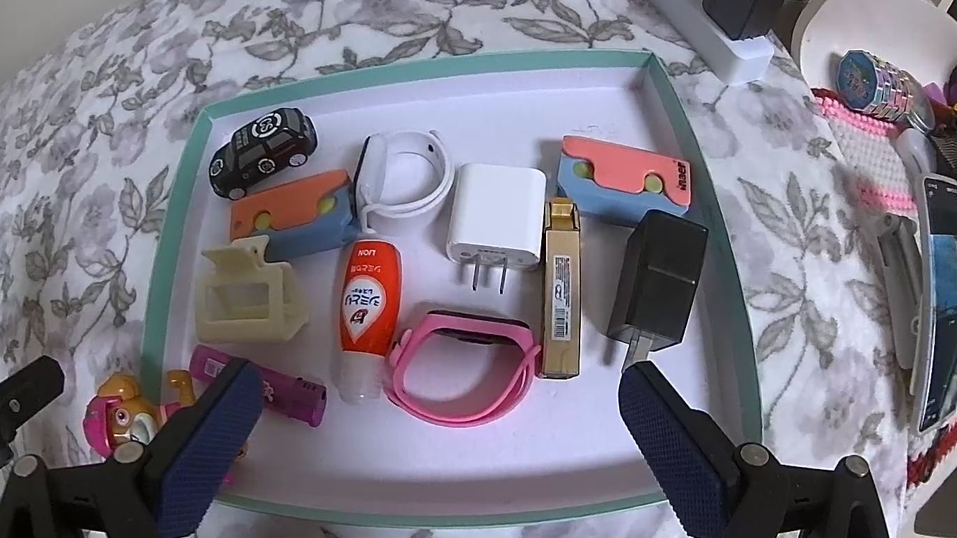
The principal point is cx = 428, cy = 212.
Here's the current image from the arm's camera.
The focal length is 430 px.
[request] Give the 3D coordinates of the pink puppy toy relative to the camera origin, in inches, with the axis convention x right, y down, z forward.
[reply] -5.6, 3.2, 5.5
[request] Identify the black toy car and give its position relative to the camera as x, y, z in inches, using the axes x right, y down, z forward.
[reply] -4.0, -1.9, 9.1
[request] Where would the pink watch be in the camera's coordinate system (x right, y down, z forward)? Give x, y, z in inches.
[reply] 0.5, 2.4, 7.5
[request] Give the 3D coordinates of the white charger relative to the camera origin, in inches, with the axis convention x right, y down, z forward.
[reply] 1.0, -0.3, 7.4
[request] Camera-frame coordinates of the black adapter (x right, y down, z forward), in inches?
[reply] 3.5, 0.7, 6.1
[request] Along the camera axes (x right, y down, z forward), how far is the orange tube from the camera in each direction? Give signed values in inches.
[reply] -1.3, 1.2, 7.4
